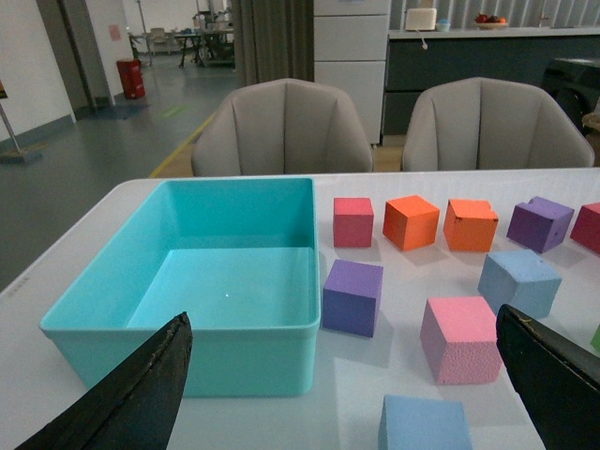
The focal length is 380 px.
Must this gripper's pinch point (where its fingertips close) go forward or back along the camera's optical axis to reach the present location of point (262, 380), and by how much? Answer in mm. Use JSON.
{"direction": "forward", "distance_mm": 240}

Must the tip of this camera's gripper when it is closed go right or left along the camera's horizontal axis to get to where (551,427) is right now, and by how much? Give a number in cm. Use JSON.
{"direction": "right", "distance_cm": 4.7}

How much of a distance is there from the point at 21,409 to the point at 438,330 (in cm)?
41.0

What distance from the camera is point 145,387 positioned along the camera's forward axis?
75 millimetres

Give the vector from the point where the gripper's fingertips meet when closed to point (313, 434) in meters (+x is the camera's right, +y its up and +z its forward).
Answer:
(0.003, -0.160, 0.228)

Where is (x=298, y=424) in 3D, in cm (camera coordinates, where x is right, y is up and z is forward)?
(-0.1, -17.6, 33.8)

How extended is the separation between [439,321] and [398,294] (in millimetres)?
132

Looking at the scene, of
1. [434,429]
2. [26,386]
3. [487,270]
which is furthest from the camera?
[487,270]

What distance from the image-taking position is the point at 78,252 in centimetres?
60.3

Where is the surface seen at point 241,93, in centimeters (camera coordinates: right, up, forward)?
(-16.0, 37.7, 102.5)

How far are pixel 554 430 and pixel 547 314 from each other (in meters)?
0.434

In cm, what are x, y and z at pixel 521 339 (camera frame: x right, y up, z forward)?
(5.3, -2.6, 8.9)

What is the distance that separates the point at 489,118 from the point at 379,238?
0.644 metres

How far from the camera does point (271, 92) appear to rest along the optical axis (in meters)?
1.030

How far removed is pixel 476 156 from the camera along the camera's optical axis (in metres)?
1.049

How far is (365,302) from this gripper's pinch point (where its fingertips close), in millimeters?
305

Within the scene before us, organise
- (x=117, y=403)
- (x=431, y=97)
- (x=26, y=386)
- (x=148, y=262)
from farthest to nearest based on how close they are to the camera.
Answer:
(x=431, y=97) → (x=148, y=262) → (x=26, y=386) → (x=117, y=403)

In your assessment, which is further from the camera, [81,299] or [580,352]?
[81,299]

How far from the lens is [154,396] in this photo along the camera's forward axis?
79 millimetres

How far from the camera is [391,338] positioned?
0.424 m

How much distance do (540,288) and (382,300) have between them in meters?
0.178

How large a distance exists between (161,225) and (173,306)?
0.140 metres

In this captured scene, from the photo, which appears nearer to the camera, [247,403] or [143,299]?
[247,403]

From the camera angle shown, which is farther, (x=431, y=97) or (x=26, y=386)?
(x=431, y=97)

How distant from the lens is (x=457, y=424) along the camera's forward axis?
268 mm

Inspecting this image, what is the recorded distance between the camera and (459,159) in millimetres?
1040

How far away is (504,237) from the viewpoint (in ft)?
1.981
